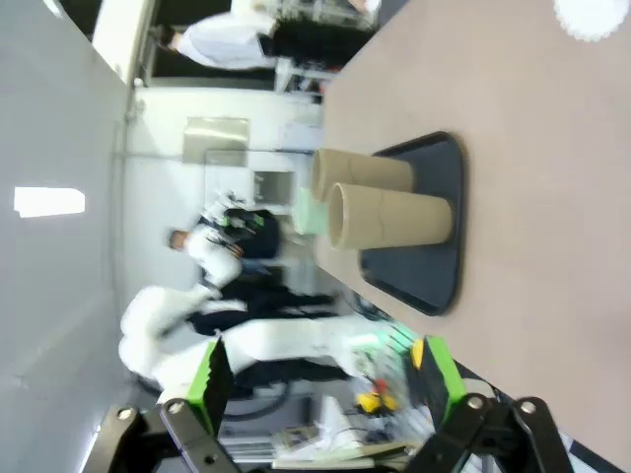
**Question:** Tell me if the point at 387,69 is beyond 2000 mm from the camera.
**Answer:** No

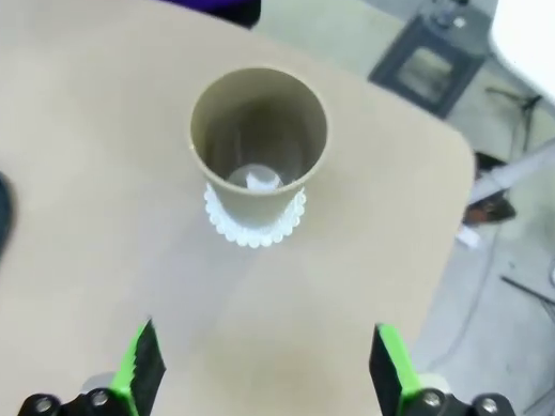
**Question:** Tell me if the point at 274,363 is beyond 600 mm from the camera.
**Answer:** No

